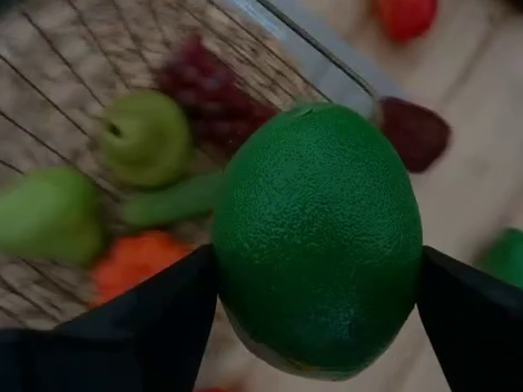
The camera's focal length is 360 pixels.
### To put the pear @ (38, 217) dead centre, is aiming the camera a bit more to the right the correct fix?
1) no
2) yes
1

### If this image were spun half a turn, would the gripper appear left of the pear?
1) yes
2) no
1

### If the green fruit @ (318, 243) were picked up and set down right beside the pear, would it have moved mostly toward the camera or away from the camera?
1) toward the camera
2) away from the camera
2

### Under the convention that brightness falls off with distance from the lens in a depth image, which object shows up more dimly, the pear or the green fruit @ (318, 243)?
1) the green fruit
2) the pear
2

